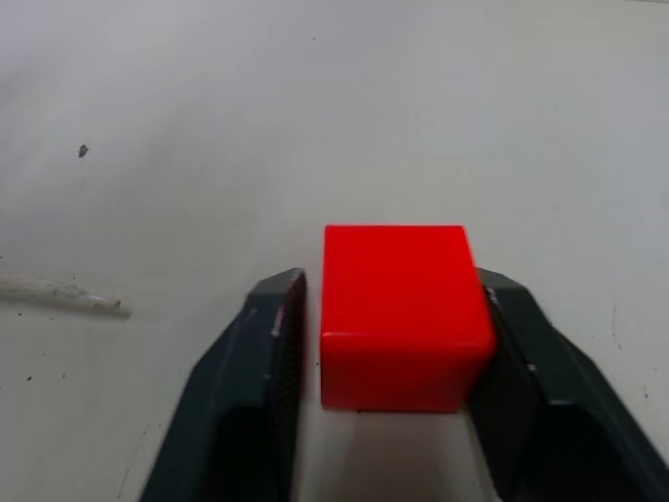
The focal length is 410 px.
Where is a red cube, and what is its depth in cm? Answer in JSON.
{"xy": [408, 334], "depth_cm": 6.8}
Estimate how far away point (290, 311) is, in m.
0.077
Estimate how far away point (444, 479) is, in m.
0.079
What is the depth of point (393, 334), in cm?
6.8
